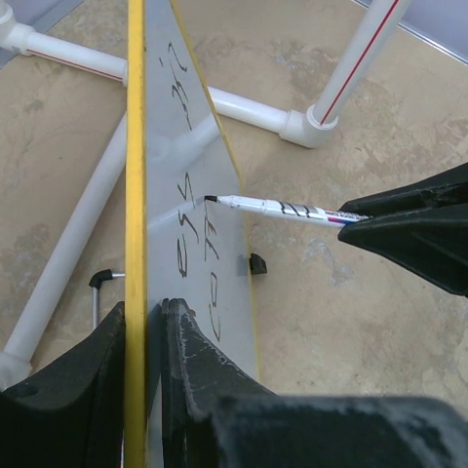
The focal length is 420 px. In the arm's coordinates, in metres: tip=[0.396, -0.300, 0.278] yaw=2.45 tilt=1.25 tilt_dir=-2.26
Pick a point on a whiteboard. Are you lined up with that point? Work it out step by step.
Whiteboard: pixel (198, 248)
Spot straight below the gripper: (152, 306)
Error right in the image ≈ 0.020 m
Error up in the image ≈ 0.043 m
Image right, in the arm's axes = (cos(yaw), sin(yaw)) = (cos(2.45), sin(2.45)) = (-0.770, 0.638)
Image up, in the arm's axes = (-sin(yaw), cos(yaw)) = (-0.638, -0.770)
Move = error right × image right + error up × image up = 0.020 × (-0.770, 0.638) + 0.043 × (-0.638, -0.770) = (-0.043, -0.020) m
New position = tip + move = (0.396, -0.300) + (-0.043, -0.020) = (0.353, -0.320) m
Distance to move = √((-0.043)² + (-0.020)²) = 0.047 m
Lined up (within 0.02 m)? 0.047 ≥ 0.02, so no
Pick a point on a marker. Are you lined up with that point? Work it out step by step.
Marker: pixel (293, 212)
Spot straight below the gripper: (152, 306)
Error right in the image ≈ 0.079 m
Error up in the image ≈ 0.076 m
Image right, in the arm's axes = (cos(yaw), sin(yaw)) = (cos(2.45), sin(2.45)) = (-0.770, 0.638)
Image up, in the arm's axes = (-sin(yaw), cos(yaw)) = (-0.638, -0.770)
Move = error right × image right + error up × image up = 0.079 × (-0.770, 0.638) + 0.076 × (-0.638, -0.770) = (-0.109, -0.008) m
New position = tip + move = (0.396, -0.300) + (-0.109, -0.008) = (0.287, -0.308) m
Distance to move = √((-0.109)² + (-0.008)²) = 0.109 m
Lined up (within 0.02 m)? 0.109 ≥ 0.02, so no
